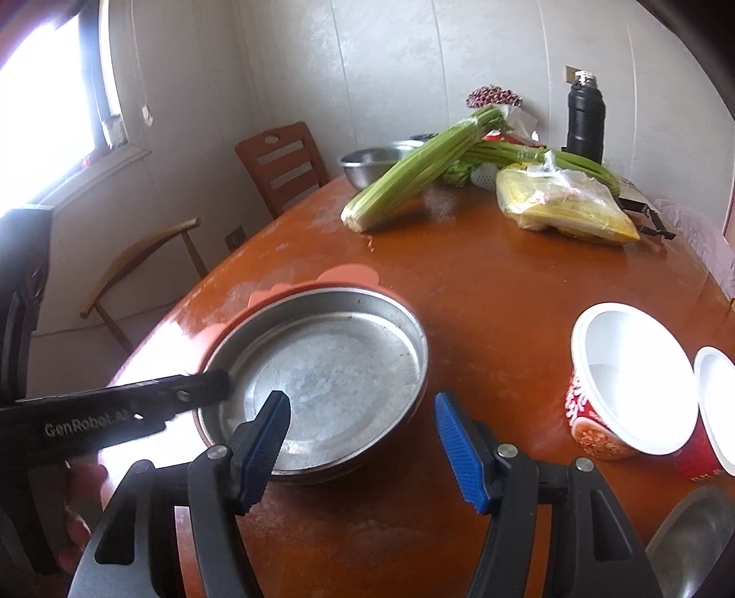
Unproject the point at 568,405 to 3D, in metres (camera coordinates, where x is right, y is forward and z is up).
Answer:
(0.129, 0.139, -0.053)

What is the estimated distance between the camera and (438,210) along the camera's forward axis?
0.376 meters

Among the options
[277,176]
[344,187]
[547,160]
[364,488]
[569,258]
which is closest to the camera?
[364,488]

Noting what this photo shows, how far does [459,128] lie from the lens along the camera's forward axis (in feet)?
1.173

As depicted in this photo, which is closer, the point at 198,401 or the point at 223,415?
the point at 198,401

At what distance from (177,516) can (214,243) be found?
112.7cm

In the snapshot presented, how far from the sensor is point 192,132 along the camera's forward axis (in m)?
0.754

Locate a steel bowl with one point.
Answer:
(372,161)

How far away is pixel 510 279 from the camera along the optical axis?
0.816 feet

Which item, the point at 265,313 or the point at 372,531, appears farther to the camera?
the point at 265,313

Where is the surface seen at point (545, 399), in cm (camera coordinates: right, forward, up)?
(12.3, 15.7, -5.2)

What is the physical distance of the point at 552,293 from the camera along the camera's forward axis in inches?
8.88

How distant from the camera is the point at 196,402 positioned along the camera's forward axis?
4.75 inches

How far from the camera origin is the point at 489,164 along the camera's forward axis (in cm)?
39.7

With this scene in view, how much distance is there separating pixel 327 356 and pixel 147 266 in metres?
0.927

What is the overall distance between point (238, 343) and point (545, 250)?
0.332 metres

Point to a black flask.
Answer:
(584, 120)

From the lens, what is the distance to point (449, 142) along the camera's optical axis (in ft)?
1.139

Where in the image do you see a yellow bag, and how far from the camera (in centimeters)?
(565, 207), 26.3 centimeters

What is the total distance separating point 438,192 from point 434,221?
117mm
